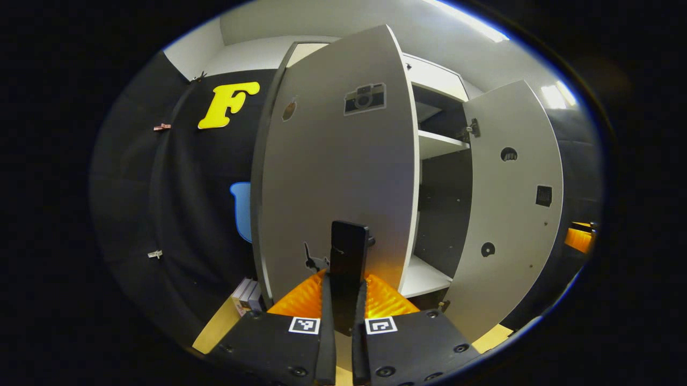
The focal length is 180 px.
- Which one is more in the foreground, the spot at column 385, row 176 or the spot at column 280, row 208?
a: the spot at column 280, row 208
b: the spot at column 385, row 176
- b
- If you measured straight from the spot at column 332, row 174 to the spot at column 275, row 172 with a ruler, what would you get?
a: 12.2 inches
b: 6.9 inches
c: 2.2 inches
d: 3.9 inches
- d
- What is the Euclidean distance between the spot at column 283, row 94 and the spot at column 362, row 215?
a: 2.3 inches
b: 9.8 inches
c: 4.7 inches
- b
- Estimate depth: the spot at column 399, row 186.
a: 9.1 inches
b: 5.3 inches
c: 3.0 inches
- b
